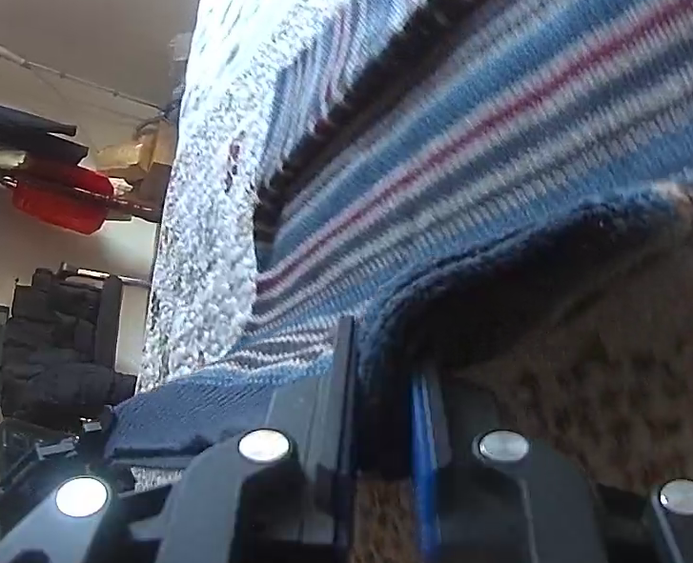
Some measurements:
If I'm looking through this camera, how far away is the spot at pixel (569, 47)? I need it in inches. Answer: 10.8 in
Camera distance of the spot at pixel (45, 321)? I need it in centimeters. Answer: 213.8 cm
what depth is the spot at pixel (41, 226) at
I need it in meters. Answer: 2.459 m
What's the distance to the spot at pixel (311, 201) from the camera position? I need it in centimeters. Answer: 52.3 cm
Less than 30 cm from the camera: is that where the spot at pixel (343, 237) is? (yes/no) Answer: no
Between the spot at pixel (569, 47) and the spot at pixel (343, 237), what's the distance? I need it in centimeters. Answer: 23.5 cm
